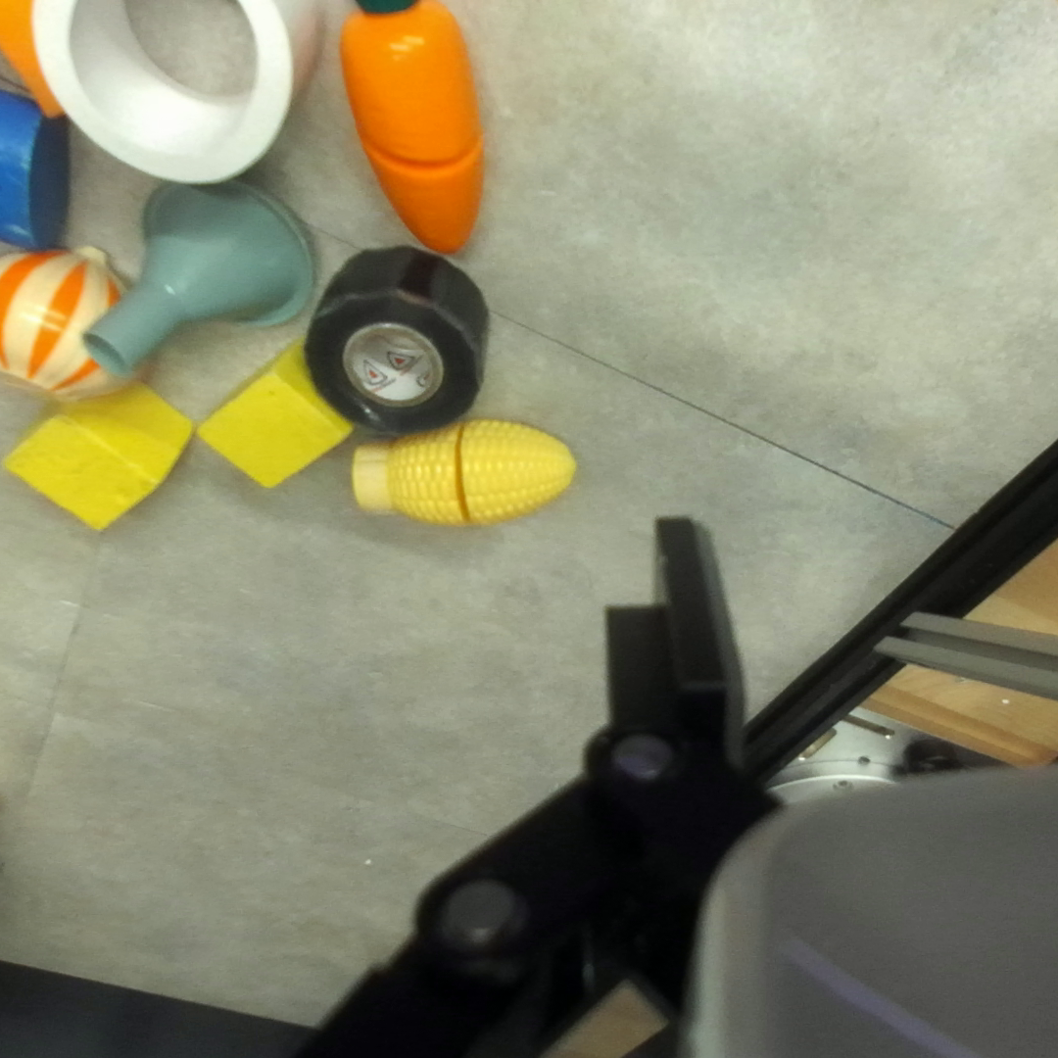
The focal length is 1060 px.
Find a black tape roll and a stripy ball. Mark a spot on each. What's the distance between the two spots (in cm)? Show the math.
Black tape roll: pixel (401, 321), depth ~ 32.2 cm
Stripy ball: pixel (34, 295), depth ~ 30.9 cm
Offset across the image ~ 10.5 cm
Depth offset = 32.2 - 30.9 = 1.3 cm
Distance = sqrt(offset across the image**2 + depth offset**2) = sqrt(10.5**2 + 1.3**2) = 10.6 cm
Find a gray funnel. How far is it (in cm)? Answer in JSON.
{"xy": [224, 236], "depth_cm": 31.9}
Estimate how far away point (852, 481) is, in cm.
40.2
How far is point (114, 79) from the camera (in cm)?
28.0
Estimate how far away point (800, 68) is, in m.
0.298
